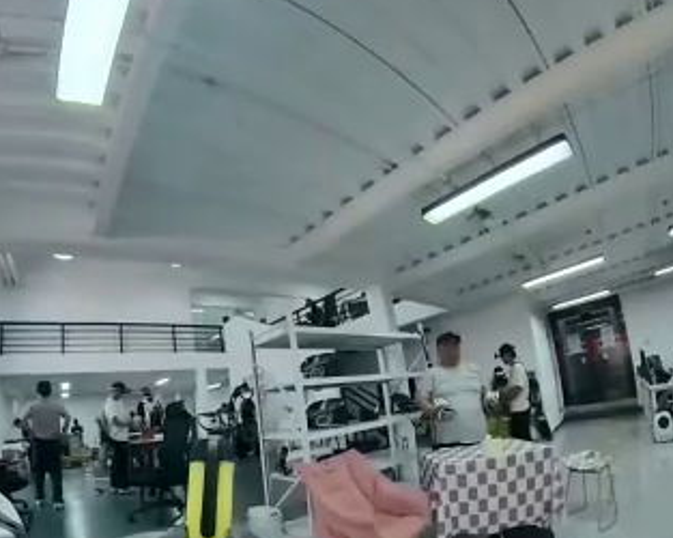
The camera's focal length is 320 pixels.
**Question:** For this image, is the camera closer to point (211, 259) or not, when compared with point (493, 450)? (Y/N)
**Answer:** N

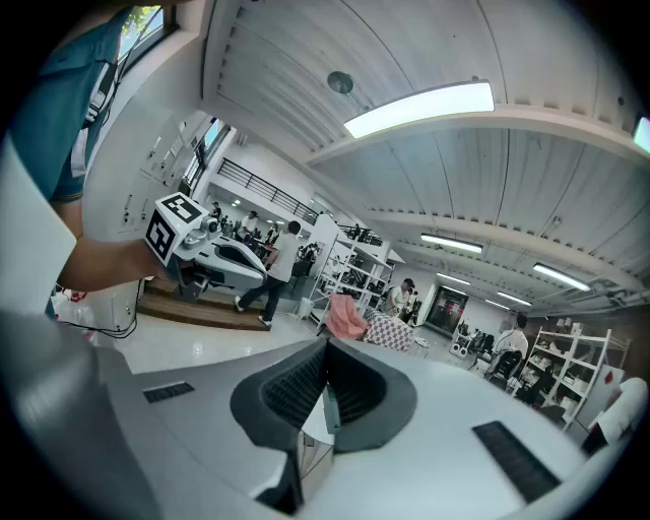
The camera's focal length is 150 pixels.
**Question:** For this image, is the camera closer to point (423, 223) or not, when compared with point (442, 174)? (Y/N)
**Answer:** N

